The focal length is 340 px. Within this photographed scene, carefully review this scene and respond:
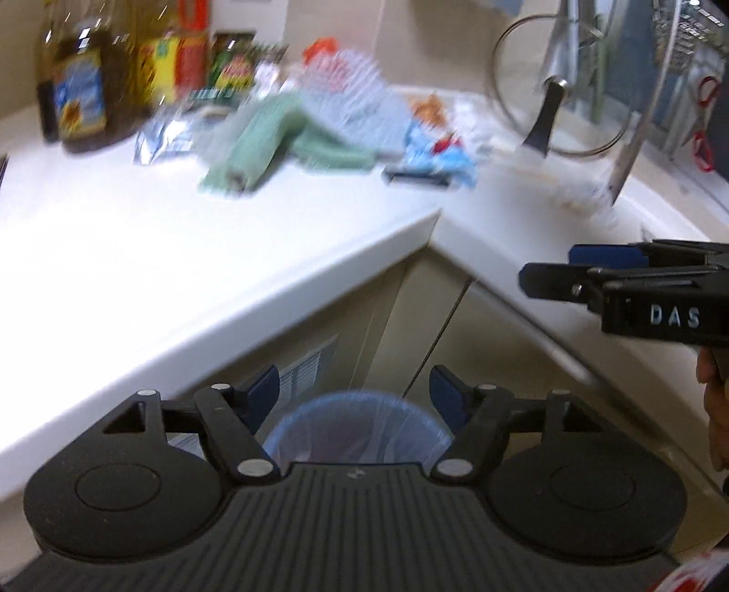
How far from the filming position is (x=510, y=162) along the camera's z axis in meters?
0.474

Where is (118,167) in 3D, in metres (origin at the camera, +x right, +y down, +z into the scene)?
(-0.244, -0.124, 0.272)

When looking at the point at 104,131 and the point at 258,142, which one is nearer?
the point at 258,142

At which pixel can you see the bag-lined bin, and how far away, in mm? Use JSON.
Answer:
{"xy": [356, 428], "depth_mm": 439}

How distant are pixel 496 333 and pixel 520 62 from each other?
69.4 centimetres

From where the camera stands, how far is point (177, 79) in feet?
1.182

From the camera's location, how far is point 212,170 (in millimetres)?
257

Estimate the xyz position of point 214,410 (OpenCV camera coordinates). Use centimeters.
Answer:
(-3.9, 3.4, 8.3)

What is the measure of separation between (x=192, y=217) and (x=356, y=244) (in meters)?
0.124

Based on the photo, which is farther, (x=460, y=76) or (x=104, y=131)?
(x=460, y=76)

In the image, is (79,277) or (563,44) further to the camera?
(563,44)

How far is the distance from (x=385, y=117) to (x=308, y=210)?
0.450 ft

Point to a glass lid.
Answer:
(570, 82)

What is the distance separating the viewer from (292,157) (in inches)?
12.72

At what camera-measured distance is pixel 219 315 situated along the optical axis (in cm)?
17.0

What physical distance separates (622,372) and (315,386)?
1.075ft

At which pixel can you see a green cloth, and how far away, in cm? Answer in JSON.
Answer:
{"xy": [274, 146], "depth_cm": 26.1}

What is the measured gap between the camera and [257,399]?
120mm

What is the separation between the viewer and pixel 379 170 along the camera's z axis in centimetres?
33.5

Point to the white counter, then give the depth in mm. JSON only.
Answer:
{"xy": [137, 237], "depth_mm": 202}

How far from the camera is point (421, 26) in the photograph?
406mm

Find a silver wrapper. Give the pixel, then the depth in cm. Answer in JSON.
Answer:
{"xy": [164, 141], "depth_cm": 28.4}
